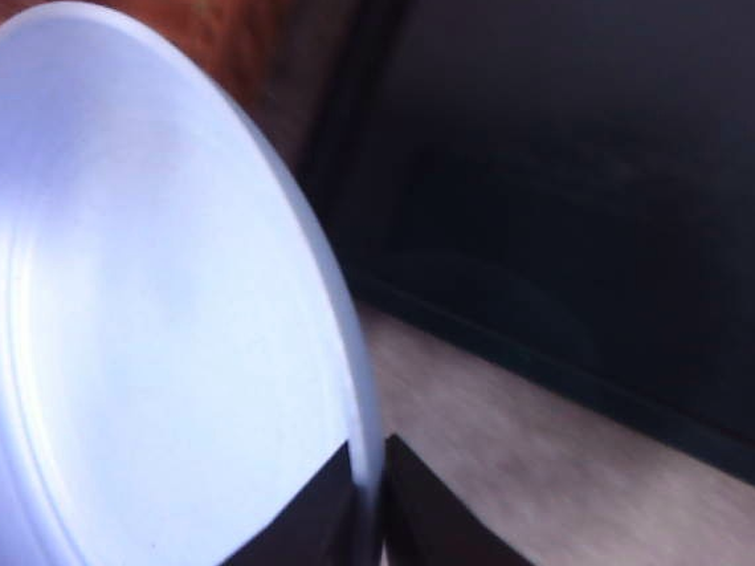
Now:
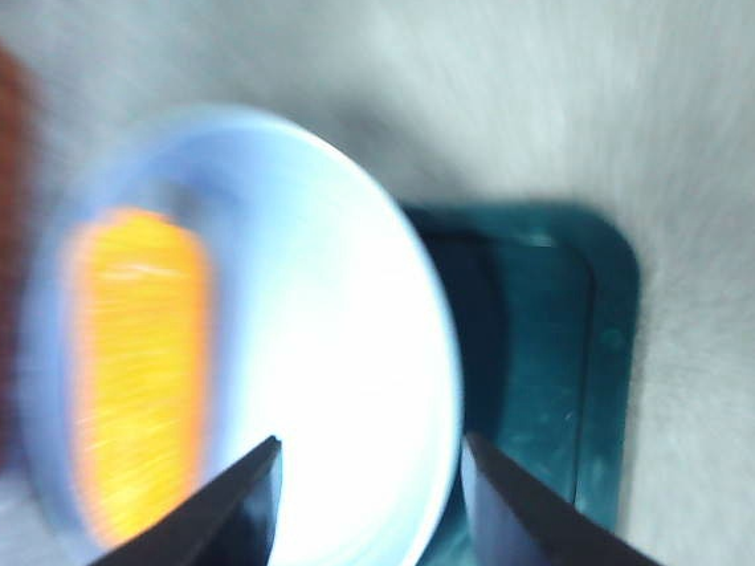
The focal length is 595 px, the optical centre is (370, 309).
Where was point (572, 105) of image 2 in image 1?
out of view
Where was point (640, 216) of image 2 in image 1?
out of view
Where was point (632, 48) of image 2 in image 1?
out of view
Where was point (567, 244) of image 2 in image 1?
out of view
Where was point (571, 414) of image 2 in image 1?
out of view
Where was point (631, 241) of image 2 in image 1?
out of view
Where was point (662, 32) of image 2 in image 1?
out of view
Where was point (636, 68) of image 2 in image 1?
out of view
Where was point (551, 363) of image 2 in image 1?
out of view
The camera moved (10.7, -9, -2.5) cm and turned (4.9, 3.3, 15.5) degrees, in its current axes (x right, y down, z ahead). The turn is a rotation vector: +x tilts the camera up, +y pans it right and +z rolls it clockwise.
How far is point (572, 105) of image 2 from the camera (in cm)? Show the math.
Same point in image 1: out of view, so can't triangulate
Depth ≈ 19.2 cm
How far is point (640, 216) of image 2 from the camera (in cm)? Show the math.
Same point in image 1: out of view, so can't triangulate
Depth ≈ 18.2 cm
